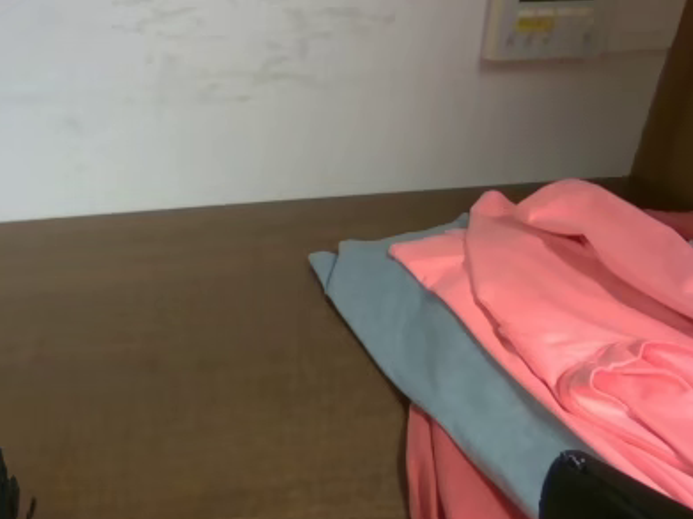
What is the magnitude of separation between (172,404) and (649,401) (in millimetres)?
266

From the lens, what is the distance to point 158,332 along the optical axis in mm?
407

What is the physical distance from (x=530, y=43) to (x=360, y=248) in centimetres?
30.0

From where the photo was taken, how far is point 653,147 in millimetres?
726

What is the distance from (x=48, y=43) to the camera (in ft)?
1.64

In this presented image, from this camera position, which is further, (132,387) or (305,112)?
(305,112)

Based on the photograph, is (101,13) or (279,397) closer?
(279,397)

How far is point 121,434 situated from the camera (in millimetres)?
319

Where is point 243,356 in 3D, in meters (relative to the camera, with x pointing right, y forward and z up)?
(-0.071, 0.388, -0.067)

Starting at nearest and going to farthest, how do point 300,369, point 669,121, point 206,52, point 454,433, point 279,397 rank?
point 454,433
point 279,397
point 300,369
point 206,52
point 669,121

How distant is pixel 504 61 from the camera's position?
0.63 metres

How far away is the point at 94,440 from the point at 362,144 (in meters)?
0.42

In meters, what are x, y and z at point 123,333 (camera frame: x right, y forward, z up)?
(-0.163, 0.403, -0.054)

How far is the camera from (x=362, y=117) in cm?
61.8

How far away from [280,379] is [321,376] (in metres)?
0.03

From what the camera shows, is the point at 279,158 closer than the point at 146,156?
No

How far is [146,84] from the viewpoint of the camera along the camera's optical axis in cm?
54.0

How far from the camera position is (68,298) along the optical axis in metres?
0.44

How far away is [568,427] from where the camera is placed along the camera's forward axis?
31.3 centimetres

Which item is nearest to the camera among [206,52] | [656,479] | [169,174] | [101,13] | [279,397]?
[656,479]

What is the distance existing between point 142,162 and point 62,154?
0.257 ft

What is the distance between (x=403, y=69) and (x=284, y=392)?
386mm

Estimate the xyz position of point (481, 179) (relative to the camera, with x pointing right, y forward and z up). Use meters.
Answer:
(0.154, 0.695, 0.093)
